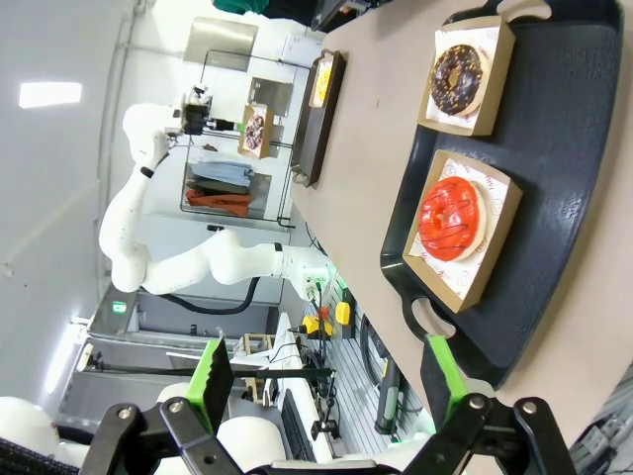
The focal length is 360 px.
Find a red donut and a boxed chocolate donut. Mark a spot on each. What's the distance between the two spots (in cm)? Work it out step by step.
Red donut: pixel (453, 210), depth ≈ 35.3 cm
Boxed chocolate donut: pixel (462, 94), depth ≈ 35.9 cm
Gap in the image plane ≈ 13.6 cm
Depth gap = 35.9 - 35.3 = 0.6 cm
Straight-line distance = √(gap in the image plane² + depth gap²) = √(13.6² + 0.6²) = 13.6 cm
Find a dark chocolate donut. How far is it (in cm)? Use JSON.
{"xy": [458, 71], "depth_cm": 36.3}
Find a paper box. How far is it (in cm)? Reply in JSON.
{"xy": [458, 281], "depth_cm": 35.8}
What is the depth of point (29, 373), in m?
2.112
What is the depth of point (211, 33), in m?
3.728
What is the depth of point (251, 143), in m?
0.911
